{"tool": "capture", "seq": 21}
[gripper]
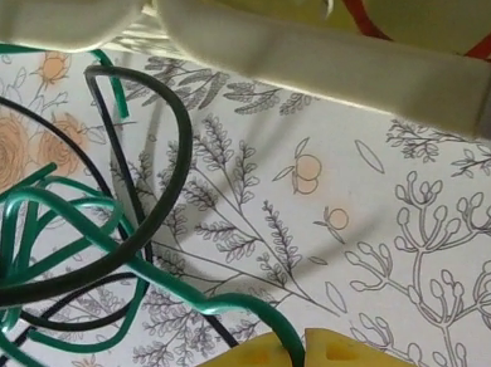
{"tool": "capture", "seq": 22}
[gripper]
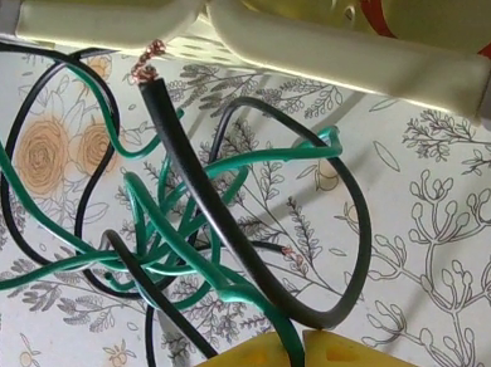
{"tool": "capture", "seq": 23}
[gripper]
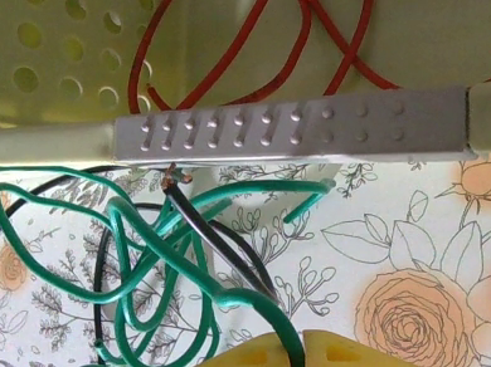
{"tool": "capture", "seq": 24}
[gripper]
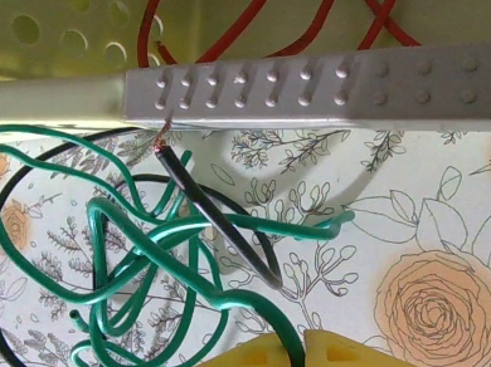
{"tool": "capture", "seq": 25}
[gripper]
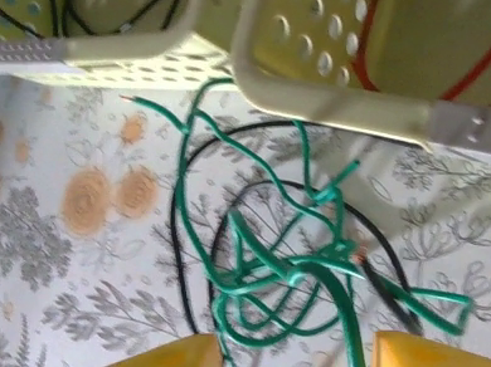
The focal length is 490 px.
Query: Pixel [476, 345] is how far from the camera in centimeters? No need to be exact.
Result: 17 centimetres
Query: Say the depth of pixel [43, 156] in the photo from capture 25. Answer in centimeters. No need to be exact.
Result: 33 centimetres
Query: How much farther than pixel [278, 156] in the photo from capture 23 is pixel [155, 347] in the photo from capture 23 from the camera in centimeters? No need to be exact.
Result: 13 centimetres
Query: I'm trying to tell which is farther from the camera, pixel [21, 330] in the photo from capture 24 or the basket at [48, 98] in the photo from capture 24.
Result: Pixel [21, 330] in the photo from capture 24
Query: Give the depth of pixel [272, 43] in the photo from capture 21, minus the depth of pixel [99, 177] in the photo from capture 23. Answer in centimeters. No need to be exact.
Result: -15 centimetres
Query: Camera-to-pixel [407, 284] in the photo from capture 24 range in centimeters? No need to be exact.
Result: 15 centimetres
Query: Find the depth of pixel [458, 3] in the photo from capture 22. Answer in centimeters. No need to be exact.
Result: 16 centimetres
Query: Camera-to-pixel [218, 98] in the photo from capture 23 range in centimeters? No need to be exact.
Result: 20 centimetres
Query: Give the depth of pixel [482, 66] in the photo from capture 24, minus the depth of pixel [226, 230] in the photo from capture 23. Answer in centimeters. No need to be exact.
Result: -14 centimetres
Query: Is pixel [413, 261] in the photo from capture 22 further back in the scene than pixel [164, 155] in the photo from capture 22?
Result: No
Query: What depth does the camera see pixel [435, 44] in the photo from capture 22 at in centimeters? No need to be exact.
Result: 16 centimetres
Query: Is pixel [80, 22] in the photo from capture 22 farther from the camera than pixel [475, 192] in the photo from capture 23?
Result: No
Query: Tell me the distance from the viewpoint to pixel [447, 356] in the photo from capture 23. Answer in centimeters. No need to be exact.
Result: 15 centimetres
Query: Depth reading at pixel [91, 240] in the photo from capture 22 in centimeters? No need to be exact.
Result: 24 centimetres
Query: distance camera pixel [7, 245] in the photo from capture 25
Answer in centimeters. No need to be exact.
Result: 34 centimetres
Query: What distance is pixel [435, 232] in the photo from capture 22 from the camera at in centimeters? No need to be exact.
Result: 16 centimetres
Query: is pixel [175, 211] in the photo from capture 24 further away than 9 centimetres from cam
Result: Yes
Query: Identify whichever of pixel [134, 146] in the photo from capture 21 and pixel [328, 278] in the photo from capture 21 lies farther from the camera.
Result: Pixel [134, 146] in the photo from capture 21
